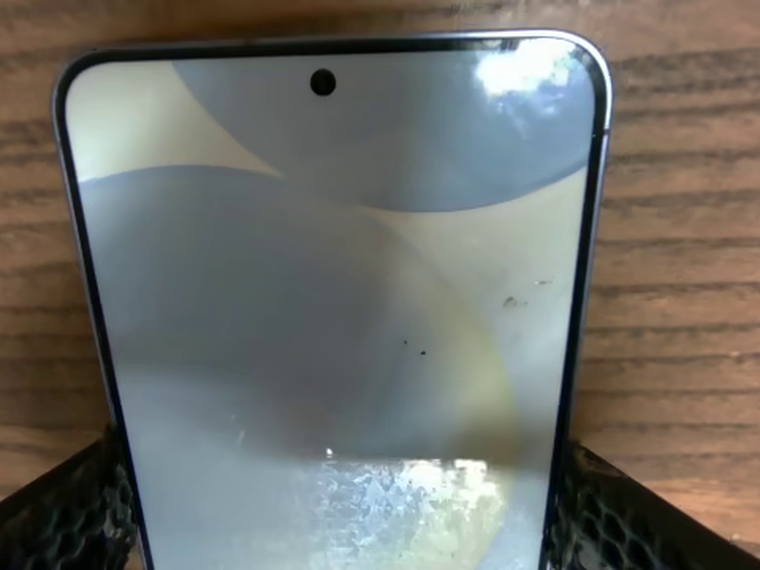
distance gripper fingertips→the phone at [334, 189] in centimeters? 5.3
